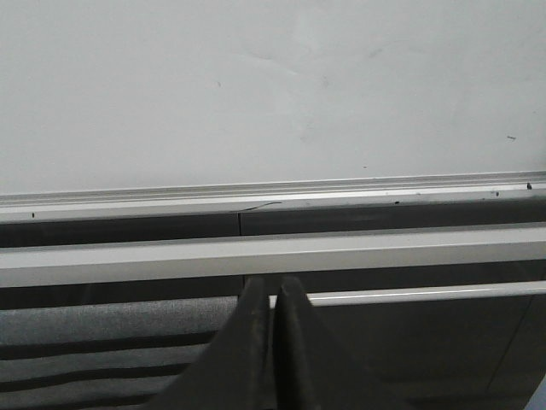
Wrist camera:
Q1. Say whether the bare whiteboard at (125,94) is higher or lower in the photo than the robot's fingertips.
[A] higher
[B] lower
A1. A

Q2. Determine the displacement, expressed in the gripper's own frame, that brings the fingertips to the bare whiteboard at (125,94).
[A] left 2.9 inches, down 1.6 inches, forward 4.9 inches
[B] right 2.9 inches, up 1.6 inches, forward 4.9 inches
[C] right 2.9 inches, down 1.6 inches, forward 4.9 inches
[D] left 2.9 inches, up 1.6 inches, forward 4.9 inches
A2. D

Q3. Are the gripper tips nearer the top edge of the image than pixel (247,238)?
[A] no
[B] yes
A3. A

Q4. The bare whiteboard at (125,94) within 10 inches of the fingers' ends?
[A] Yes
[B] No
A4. A

